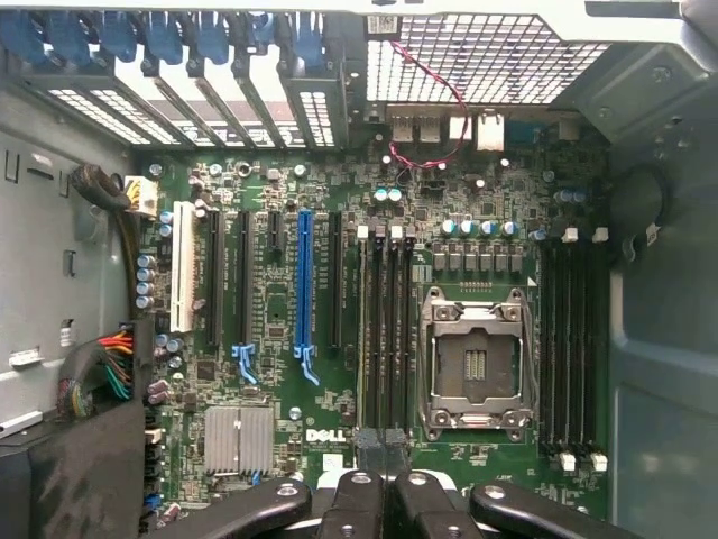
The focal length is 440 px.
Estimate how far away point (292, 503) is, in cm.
8.3
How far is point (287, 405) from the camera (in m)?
0.300
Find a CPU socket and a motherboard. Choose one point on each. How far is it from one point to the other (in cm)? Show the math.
CPU socket: pixel (477, 381), depth: about 29.7 cm
Motherboard: pixel (334, 298), depth: about 29.9 cm
Difference across the image: about 11.1 cm
Depth difference = 29.9 - 29.7 = 0.2 cm
Distance = sqrt(difference across the image^2 + depth difference^2) = sqrt(11.1^2 + 0.2^2) = 11.1 cm
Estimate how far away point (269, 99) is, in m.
0.222
